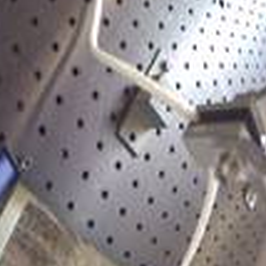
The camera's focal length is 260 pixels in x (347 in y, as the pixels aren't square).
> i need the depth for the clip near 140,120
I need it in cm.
about 25.8 cm
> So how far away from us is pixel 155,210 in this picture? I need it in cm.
about 27.4 cm
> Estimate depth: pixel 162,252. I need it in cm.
about 28.0 cm
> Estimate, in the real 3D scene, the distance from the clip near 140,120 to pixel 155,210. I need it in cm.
about 7.4 cm
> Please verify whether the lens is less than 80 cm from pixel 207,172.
yes
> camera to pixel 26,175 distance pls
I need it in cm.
about 19.9 cm
